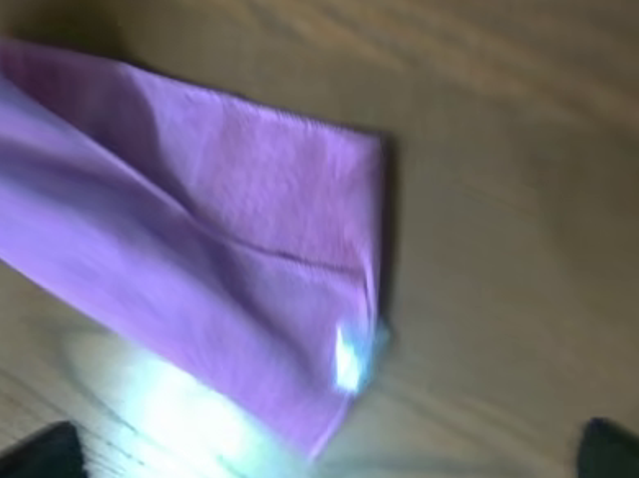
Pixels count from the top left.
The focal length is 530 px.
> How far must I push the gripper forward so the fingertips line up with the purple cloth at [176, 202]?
roughly 22.6 cm
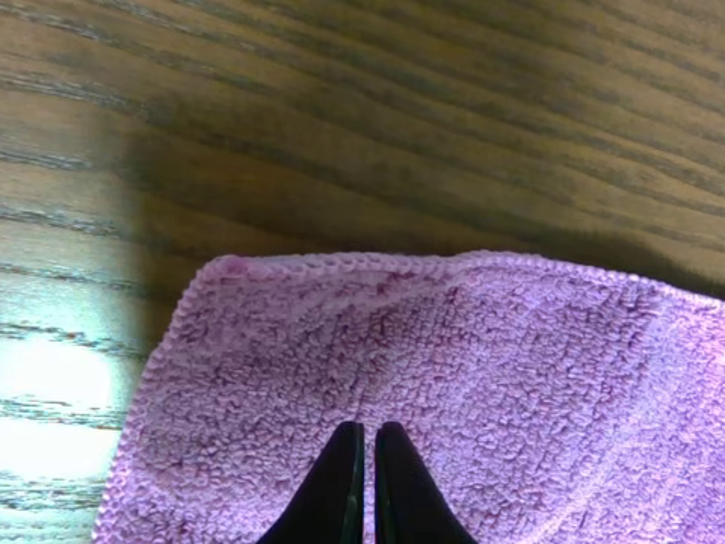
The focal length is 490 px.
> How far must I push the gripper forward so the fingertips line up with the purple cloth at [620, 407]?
roughly 3.1 cm
